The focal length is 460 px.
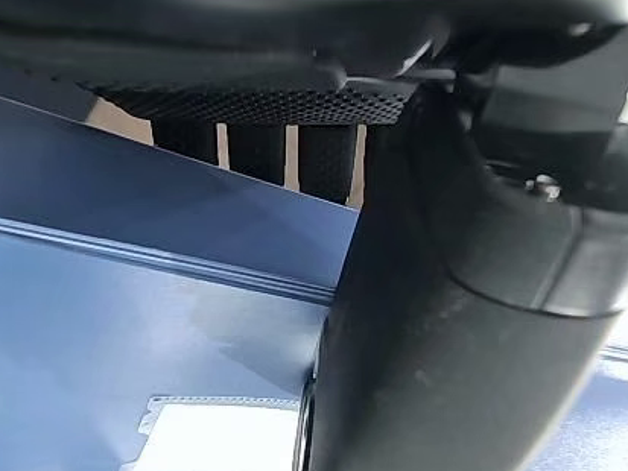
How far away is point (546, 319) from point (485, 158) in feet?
0.078

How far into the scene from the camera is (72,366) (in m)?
0.119

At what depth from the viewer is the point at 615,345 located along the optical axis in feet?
0.434

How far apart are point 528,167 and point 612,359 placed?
0.322ft

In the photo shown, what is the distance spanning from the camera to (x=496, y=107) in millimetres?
60

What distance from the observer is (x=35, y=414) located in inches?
5.18

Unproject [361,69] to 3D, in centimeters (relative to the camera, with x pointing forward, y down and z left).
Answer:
(6.4, -2.4, -0.7)

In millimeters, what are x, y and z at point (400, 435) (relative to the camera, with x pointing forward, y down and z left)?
(89, 37, -16)

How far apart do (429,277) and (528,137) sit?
2.3 cm

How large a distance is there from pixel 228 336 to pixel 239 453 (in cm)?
5.9

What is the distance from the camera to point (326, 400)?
9.8 centimetres

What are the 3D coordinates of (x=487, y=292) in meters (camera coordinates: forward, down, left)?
(0.066, 0.008, -0.024)

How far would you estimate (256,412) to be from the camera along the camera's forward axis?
5.31 inches

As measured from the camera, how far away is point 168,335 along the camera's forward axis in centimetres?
11.2

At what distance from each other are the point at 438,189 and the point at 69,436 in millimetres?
134

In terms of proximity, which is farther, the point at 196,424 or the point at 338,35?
the point at 196,424

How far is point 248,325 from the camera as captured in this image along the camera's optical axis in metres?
0.110

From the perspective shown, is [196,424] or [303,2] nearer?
[303,2]

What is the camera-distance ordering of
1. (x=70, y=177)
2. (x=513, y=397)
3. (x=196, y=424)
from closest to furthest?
(x=513, y=397)
(x=70, y=177)
(x=196, y=424)

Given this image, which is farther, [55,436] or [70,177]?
[55,436]

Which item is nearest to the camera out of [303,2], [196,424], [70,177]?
[303,2]

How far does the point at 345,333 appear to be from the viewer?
0.090 m

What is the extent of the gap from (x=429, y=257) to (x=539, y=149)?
2.1cm
